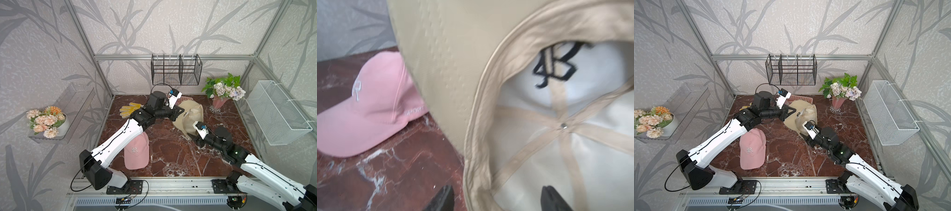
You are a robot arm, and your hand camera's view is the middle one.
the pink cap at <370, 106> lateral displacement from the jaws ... Left 25.8 cm.
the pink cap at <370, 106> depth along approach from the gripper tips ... 21.6 cm.
